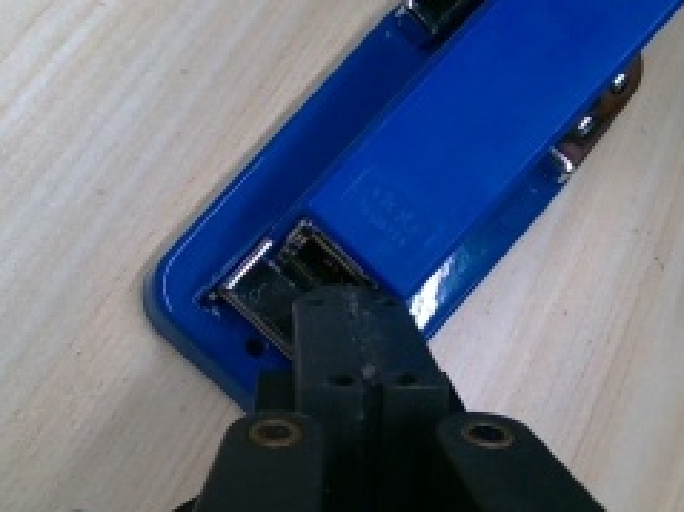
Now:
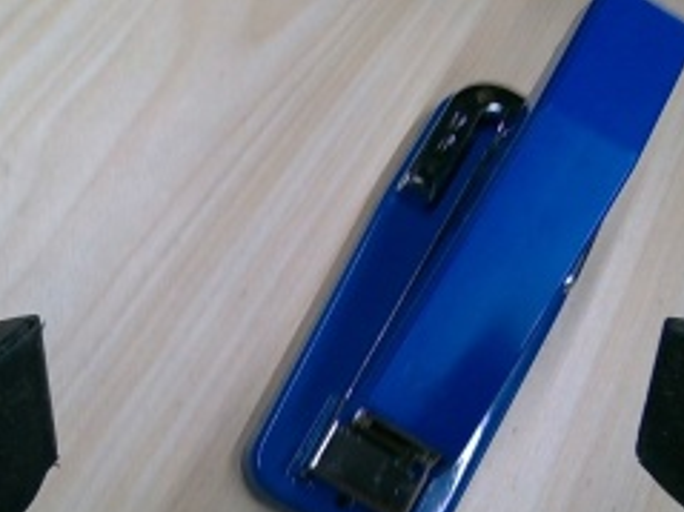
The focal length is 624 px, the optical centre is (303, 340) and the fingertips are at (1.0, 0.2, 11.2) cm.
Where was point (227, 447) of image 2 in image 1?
[136, 268]
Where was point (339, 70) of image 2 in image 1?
out of view
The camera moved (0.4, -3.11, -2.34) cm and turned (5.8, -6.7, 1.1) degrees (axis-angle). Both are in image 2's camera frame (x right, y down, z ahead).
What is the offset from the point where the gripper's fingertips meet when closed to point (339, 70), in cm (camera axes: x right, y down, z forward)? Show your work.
Same point in image 1: out of view, so can't triangulate
Estimated depth ≈ 18.7 cm
Right of the camera = (x - centre x) * depth / focal length = (339 - 303) * 18.7 / 624 = 1.1 cm
Down from the camera = (y - centre y) * depth / focal length = (70 - 340) * 18.7 / 624 = -8.1 cm
From the fingertips = (right, down, depth) - fingertips = (1.1, -8.1, 18.7) - (1.0, 0.2, 11.2) = (0.1, -8.3, 7.5) cm
If I closed now, would that point be between the fingertips? no
